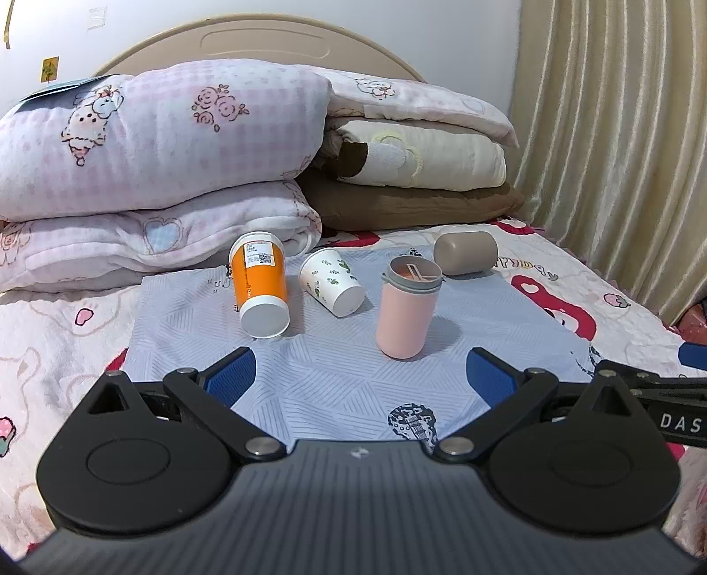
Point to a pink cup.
<407, 312>
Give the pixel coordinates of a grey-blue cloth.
<335, 380>
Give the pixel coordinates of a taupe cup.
<464, 253>
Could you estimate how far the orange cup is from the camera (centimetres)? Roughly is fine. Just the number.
38
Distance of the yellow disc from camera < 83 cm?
no yellow disc in view
